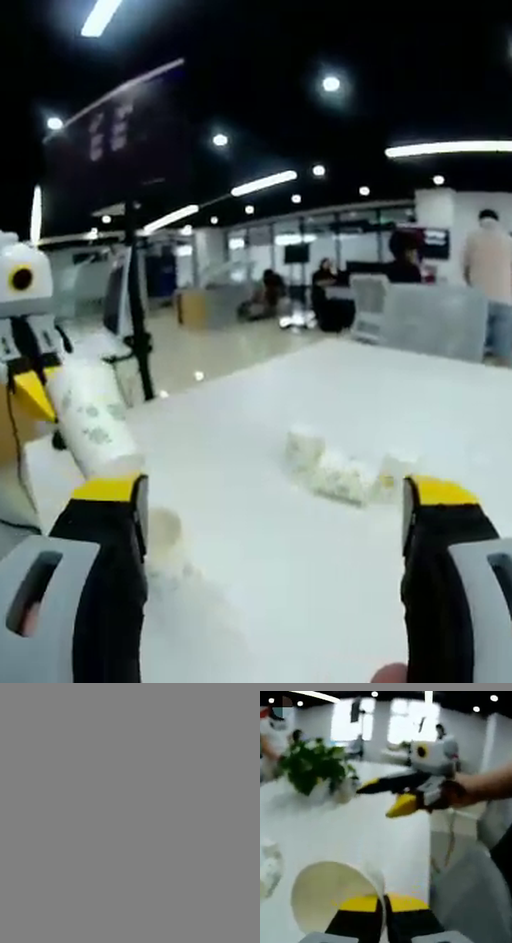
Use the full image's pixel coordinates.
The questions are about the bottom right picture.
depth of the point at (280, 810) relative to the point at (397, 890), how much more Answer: 1.0 ft
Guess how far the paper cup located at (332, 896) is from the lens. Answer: 0.3 ft
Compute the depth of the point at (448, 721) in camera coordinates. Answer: 13.8 ft
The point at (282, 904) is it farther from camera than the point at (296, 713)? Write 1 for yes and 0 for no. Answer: 0
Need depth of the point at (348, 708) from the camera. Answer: 14.6 ft
